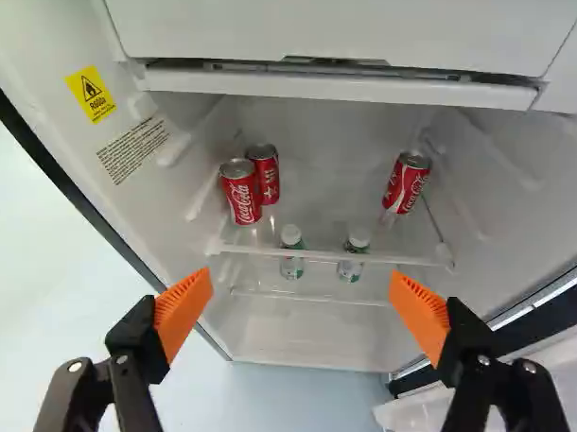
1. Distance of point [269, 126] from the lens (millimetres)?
Roughly 507 mm.
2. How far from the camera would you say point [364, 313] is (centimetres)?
I'd estimate 63.0 cm.
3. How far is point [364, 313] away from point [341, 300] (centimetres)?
They're about 20.9 cm apart.
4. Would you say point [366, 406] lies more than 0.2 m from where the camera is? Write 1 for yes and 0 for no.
1
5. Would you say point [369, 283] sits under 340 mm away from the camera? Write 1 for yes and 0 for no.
0
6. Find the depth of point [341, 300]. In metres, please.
Its depth is about 0.479 m.
